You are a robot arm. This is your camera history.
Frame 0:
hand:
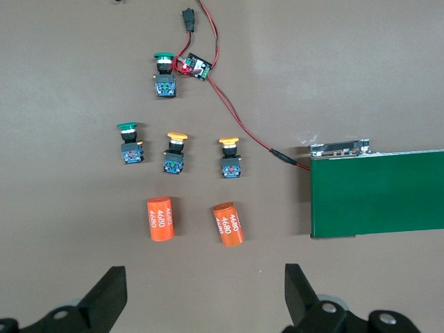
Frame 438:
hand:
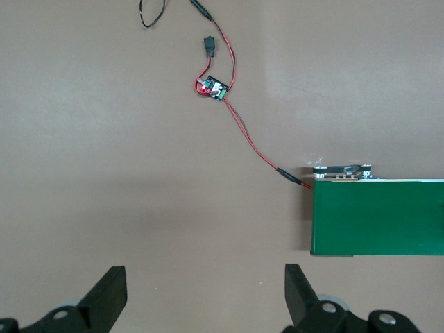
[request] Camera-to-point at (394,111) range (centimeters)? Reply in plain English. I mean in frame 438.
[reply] The distance between the lens and the point at (394,111) is 55.4cm.
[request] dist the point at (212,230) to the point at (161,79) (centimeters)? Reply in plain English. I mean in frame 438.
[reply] The direct distance between the point at (212,230) and the point at (161,79) works out to 35.0cm.
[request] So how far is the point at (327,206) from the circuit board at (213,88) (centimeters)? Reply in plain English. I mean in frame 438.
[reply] The real-world distance between the point at (327,206) and the circuit board at (213,88) is approximately 32.9cm.
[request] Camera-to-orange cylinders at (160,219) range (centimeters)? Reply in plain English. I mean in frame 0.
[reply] Along the camera's viewing axis, the orange cylinders at (160,219) are 52.8cm out.
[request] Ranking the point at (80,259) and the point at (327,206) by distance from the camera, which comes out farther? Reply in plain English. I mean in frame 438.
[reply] Ranking the point at (80,259) and the point at (327,206) by depth, the farther comes out as the point at (80,259).
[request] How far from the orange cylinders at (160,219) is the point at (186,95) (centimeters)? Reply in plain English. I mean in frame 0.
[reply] From the point at (186,95) to the orange cylinders at (160,219) it is 24.8cm.
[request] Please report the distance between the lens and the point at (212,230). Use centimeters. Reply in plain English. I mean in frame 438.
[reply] The point at (212,230) lies at roughly 61.1cm from the camera.
